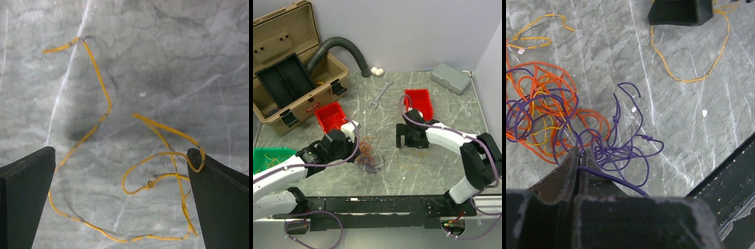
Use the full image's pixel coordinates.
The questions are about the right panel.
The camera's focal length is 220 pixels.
Using depth, how far is the point at x=741, y=148 from the point at x=656, y=167? [m]
Approx. 0.151 metres.
Which is closer to the camera if you compare the point at x=589, y=178 and the point at x=683, y=63?
The point at x=589, y=178.
ok so the point at x=656, y=167 and the point at x=717, y=89, which one is further away from the camera in this shot
The point at x=717, y=89.
Find the real distance, not the image one, between the point at x=714, y=25 and the point at x=683, y=63. [m]
Approx. 0.081 metres.
In this picture, how far from the camera is the point at x=741, y=148? [m]
Approx. 0.361 metres.
Find the distance between the point at x=702, y=139 and the camera. [m]
Approx. 0.321 metres.
